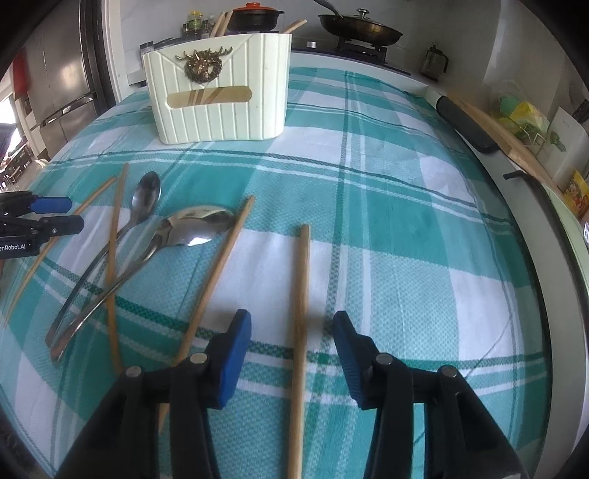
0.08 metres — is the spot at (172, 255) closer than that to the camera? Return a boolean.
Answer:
false
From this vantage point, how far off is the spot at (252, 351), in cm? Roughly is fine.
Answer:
Roughly 11 centimetres from the viewpoint.
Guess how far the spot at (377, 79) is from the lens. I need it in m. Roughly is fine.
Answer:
About 0.45 metres.
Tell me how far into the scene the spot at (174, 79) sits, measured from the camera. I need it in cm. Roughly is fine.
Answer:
Approximately 15 centimetres.
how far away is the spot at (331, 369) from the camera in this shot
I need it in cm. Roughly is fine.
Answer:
About 11 centimetres from the camera.
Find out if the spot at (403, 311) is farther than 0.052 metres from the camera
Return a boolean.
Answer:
true
